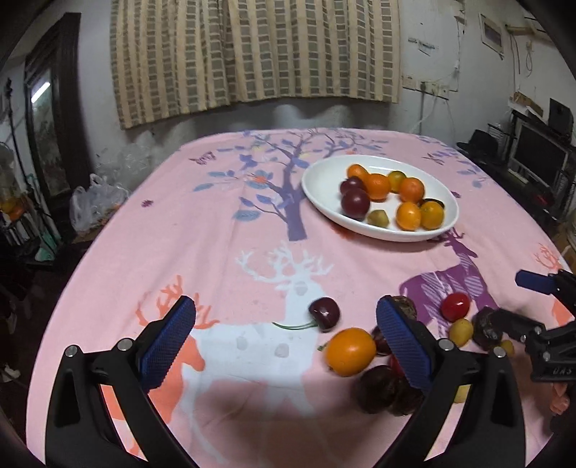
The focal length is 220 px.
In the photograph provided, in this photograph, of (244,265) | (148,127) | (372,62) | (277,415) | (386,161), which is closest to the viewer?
(277,415)

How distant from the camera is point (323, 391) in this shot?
13.9cm

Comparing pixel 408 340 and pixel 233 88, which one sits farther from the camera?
pixel 233 88

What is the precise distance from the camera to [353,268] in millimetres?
229

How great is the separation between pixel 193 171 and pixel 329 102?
0.824 metres

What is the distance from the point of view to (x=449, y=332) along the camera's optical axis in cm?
15.9

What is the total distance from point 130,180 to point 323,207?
3.405 ft

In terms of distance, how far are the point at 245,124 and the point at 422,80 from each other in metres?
1.000

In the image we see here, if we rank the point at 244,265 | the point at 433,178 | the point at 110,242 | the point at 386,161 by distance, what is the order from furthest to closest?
the point at 386,161
the point at 433,178
the point at 110,242
the point at 244,265

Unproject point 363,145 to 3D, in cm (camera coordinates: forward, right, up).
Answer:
(53.3, 21.1, 24.5)

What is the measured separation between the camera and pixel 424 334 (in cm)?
6.8

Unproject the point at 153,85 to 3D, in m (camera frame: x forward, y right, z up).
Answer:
(0.738, -0.634, 0.727)

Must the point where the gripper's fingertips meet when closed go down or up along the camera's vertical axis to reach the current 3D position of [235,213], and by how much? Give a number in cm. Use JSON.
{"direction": "up", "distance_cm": 6.9}

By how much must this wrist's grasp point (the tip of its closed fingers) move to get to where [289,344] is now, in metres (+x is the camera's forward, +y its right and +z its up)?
(0.043, 0.004, -0.057)

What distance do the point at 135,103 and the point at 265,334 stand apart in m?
1.250

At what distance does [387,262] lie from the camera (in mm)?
232

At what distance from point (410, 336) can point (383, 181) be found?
0.941 feet

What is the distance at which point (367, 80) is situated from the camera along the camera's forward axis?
2.413ft

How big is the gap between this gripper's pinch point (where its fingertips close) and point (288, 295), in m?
0.085

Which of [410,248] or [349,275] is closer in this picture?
[349,275]

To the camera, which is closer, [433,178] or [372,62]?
[433,178]

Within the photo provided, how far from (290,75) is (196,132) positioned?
1.803ft

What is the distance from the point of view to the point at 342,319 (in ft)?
0.617

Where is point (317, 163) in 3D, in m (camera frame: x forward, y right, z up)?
(0.378, 0.058, 0.131)

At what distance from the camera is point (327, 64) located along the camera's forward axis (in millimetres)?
773

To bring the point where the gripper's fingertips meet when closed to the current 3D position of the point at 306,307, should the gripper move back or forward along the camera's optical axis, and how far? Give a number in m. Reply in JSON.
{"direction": "forward", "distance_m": 0.070}

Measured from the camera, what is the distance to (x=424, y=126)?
0.961 metres
